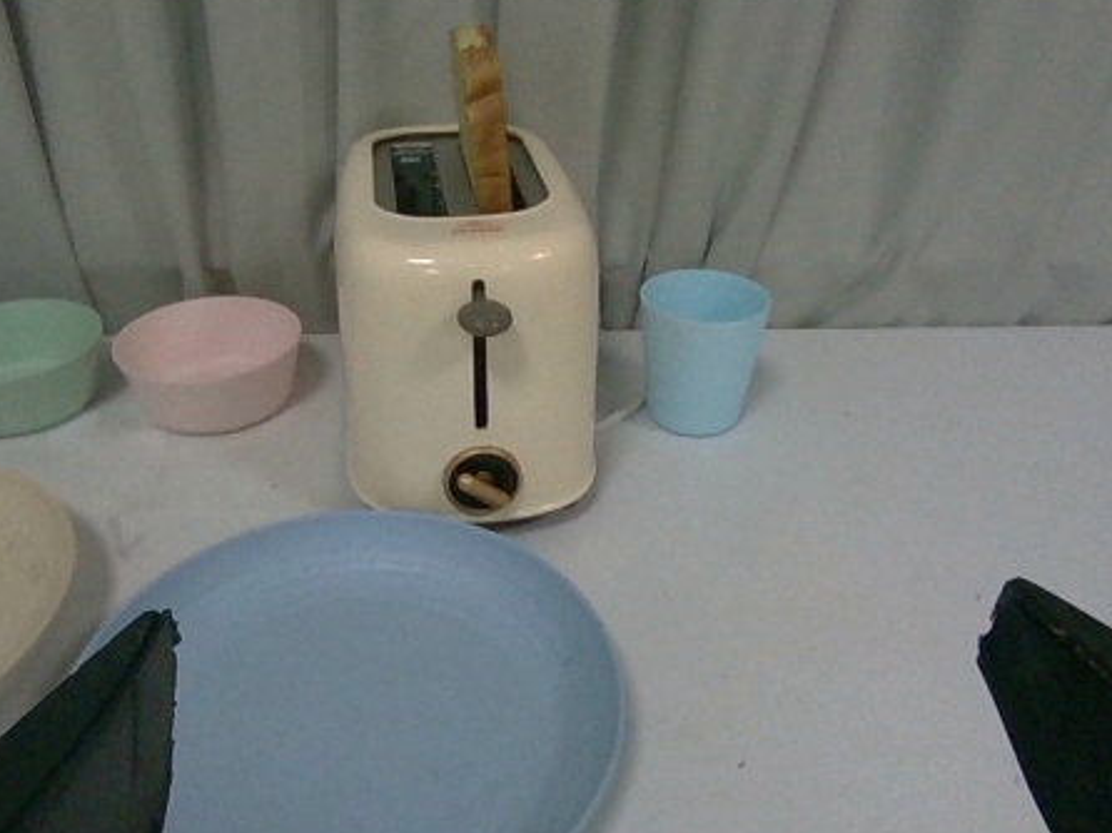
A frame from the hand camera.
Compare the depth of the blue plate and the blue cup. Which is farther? blue cup
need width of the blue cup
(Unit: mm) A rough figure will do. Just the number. 66
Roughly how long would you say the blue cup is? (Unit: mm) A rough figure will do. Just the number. 105
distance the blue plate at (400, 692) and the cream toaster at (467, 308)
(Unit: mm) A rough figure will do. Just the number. 173
